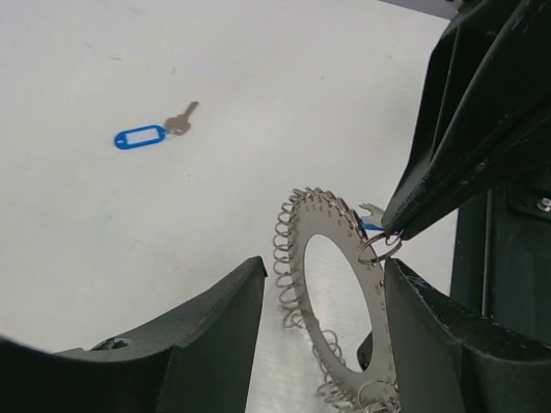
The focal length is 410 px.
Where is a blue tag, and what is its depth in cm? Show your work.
Pixel: (150, 135)
Endpoints: (114, 142), (165, 132)
Apparent size = √((165 - 114)² + (142 - 132)²) = 52 px
Actual size ≈ 4.8 cm
Distance = focal length · actual size / apparent size = 410 · 4.8 / 52 = 37.8 cm
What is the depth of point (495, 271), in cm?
36.9
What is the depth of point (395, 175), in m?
0.417
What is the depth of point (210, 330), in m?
0.084
